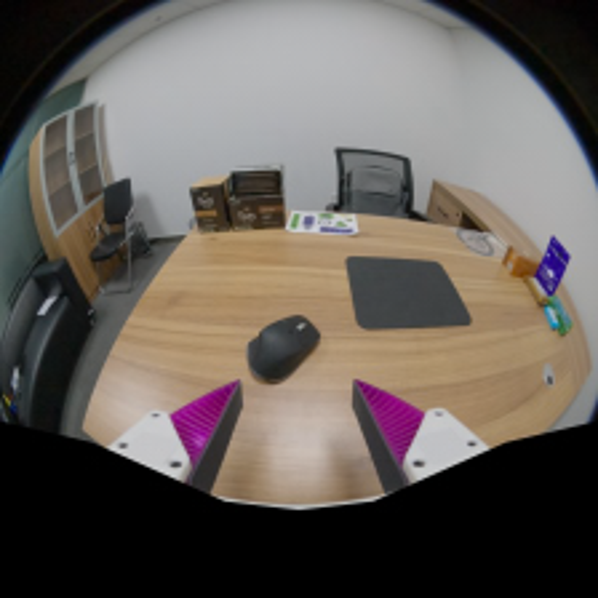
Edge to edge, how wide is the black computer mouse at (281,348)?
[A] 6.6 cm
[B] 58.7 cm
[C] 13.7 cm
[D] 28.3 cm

[A]

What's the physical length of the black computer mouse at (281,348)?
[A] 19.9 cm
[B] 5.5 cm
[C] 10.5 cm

[C]

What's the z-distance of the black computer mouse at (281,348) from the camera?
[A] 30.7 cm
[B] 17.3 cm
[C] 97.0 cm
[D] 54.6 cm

[A]

